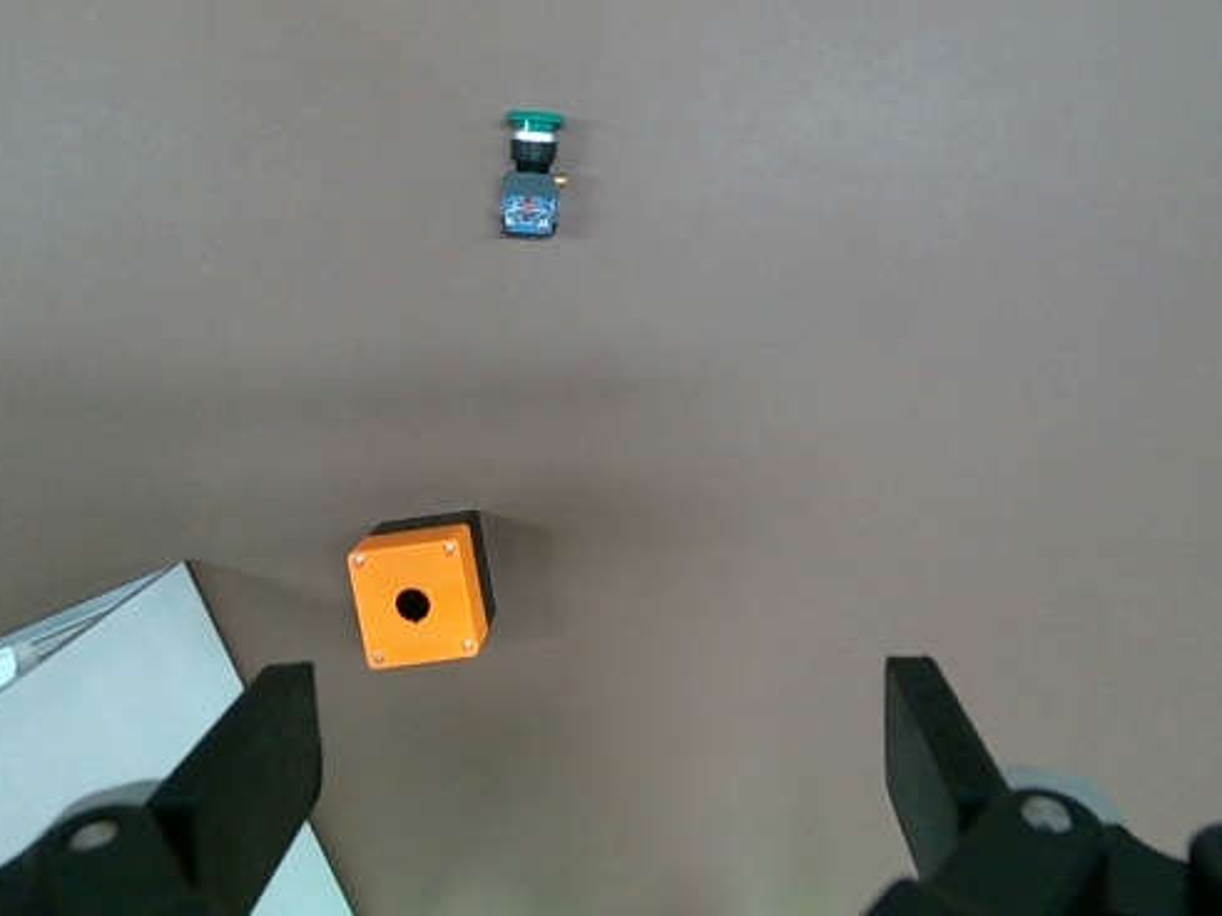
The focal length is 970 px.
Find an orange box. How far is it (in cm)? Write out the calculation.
Location: (419, 573)
Edges: (410, 518), (433, 661)
Apparent size = √((433 − 410)² + (661 − 518)²) = 145 px
Physical size ≈ 9.4 cm
Distance from the camera = focal length × physical size ÷ apparent size = 970 × 9.4 ÷ 145 = 62.9 cm
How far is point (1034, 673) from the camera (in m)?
0.667
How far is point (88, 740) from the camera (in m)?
0.517
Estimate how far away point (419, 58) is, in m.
0.627
